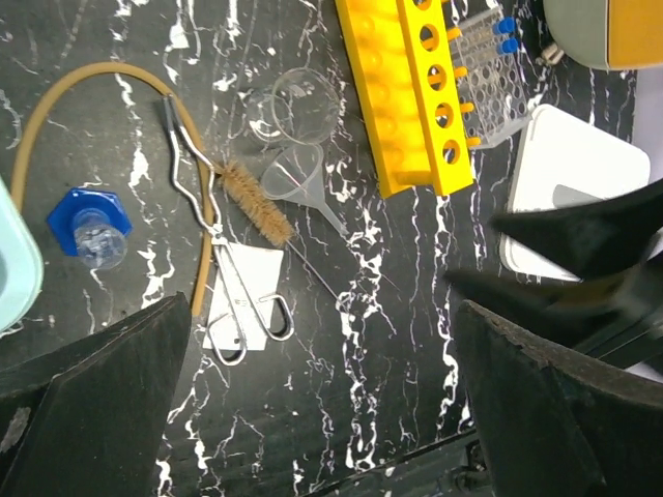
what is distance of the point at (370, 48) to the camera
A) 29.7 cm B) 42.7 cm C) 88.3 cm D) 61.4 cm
B)
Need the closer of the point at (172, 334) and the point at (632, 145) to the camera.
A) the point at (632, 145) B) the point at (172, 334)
B)
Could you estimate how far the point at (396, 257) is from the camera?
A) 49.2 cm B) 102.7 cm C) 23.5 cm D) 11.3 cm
A)
